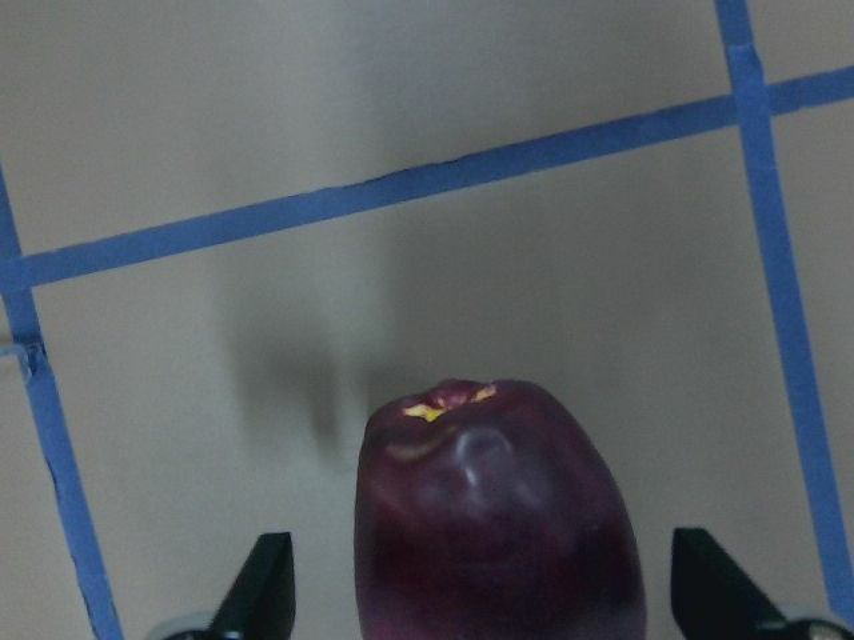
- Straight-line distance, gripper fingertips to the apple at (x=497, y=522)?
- about 1.2 centimeters
